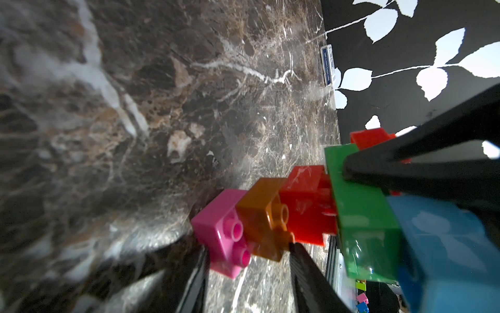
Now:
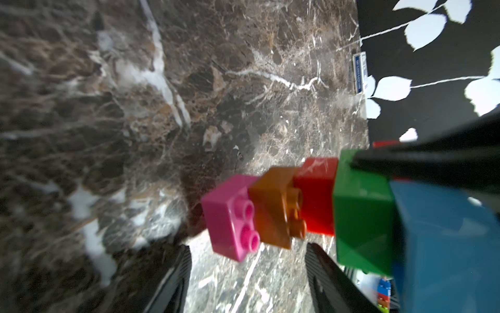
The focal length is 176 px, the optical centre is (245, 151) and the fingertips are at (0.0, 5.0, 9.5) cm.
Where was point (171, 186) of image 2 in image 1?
[126, 216]
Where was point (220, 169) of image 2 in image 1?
[192, 182]
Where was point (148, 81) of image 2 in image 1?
[77, 77]
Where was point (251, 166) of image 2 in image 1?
[230, 172]
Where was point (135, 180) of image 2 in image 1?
[68, 219]
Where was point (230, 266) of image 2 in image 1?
[215, 292]
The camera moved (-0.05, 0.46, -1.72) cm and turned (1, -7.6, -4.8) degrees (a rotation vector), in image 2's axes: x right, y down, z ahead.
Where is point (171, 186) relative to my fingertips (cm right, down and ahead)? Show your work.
Match in image 1: (126, 216)
Lens distortion: small
Corrected for the turn = (126, 216) rotated by (-1, 7.6, 4.8) degrees = (152, 206)
Parallax in y = 206 - 186 = 20 px
Pixels from centre = 206 - 151 = 55 px
Depth = (focal length × move down - pixels from centre × move ahead) / parallax = (176 × 0.46 - 55 × (-1.72)) / 20 = (80.96 - (-94.6)) / 20 = 175.56 / 20 = 8.8 cm
Right of the camera = (x - centre x) × depth / focal length = (171 - 245) × 8.8 / 176 = -3.7 cm
Down from the camera = (y - centre y) × depth / focal length = (186 - 151) × 8.8 / 176 = 1.8 cm
Offset = (right, down, depth) - fingertips = (-3.7, 1.8, 8.8) - (0.0, 5.0, 9.5) = (-3.7, -3.2, -0.7) cm
If I closed now, would that point be between the fingertips? no
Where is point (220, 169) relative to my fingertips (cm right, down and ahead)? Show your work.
Match in image 1: (192, 182)
Lens distortion: small
Corrected for the turn = (192, 182) rotated by (-1, 7.6, 4.8) degrees = (214, 181)
Parallax in y = 181 - 169 = 12 px
Pixels from centre = 181 - 151 = 30 px
Depth = (focal length × move down - pixels from centre × move ahead) / parallax = (176 × 0.46 - 30 × (-1.72)) / 12 = (80.96 - (-51.6)) / 12 = 132.56 / 12 = 11.0 cm
Right of the camera = (x - centre x) × depth / focal length = (220 - 245) × 11.0 / 176 = -1.6 cm
Down from the camera = (y - centre y) × depth / focal length = (169 - 151) × 11.0 / 176 = 1.1 cm
Offset = (right, down, depth) - fingertips = (-1.6, 1.1, 11.0) - (0.0, 5.0, 9.5) = (-1.6, -3.9, 1.5) cm
If I closed now, would that point be between the fingertips? no
